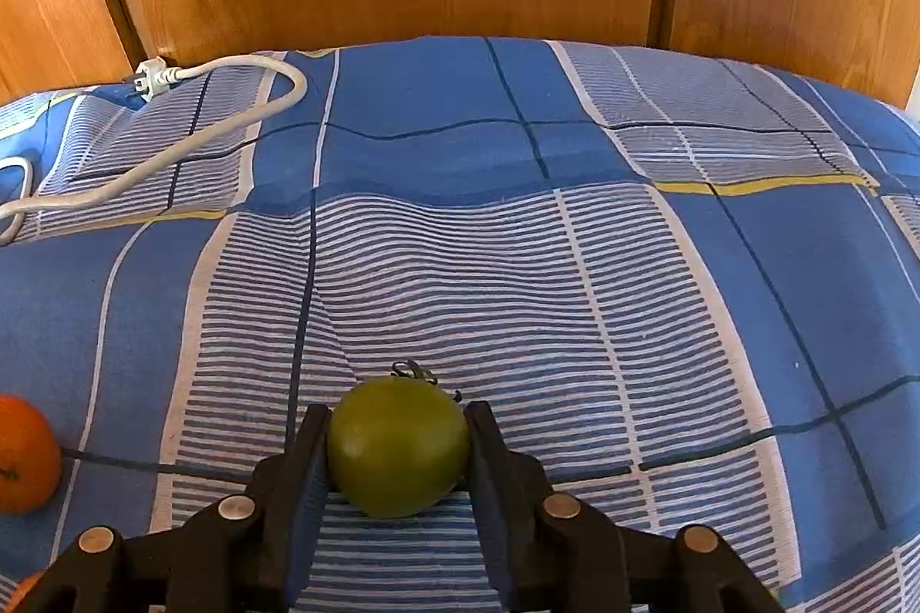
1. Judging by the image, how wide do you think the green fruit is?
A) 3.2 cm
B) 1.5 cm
A
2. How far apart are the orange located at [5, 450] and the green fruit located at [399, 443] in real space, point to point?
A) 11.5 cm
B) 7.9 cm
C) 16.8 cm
A
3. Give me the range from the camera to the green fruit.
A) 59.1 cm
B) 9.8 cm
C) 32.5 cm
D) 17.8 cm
B
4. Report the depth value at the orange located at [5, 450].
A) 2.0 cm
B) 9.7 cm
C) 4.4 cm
B
